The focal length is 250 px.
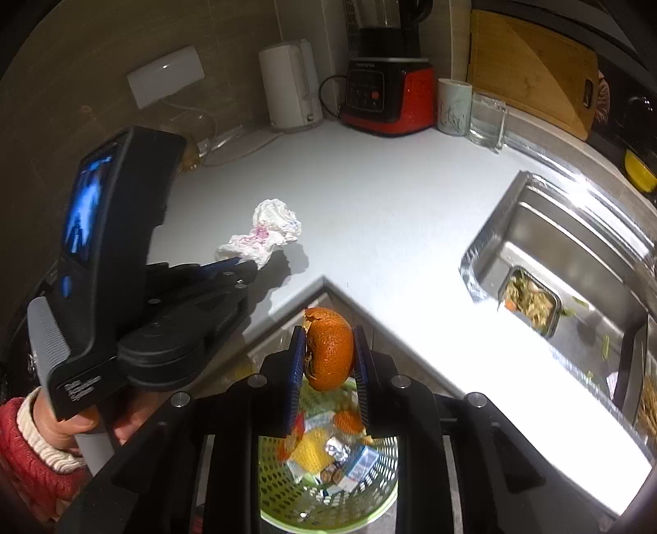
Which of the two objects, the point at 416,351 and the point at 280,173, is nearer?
the point at 416,351

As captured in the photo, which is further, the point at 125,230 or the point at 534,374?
the point at 534,374

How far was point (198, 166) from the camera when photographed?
1.844ft

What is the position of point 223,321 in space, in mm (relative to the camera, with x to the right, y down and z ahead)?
(-52, 25, 117)

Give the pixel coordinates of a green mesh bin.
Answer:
(329, 489)

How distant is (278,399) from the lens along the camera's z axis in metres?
0.07

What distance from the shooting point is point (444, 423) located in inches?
2.45

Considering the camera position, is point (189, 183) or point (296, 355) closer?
point (296, 355)

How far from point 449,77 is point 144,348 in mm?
768

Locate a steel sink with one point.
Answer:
(575, 279)

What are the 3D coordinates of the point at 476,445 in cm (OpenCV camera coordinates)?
(3.9, 4.6, 4.6)

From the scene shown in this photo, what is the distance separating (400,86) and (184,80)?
1.673ft

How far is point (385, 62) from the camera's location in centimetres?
38.9

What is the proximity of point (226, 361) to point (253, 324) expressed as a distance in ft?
0.18

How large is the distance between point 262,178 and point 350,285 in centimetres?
30.4

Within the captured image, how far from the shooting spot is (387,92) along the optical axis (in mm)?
431

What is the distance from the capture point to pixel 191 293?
0.415 feet

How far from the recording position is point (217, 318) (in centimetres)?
10.9

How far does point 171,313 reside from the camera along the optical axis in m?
0.10

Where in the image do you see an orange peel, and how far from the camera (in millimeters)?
(329, 349), 107 millimeters
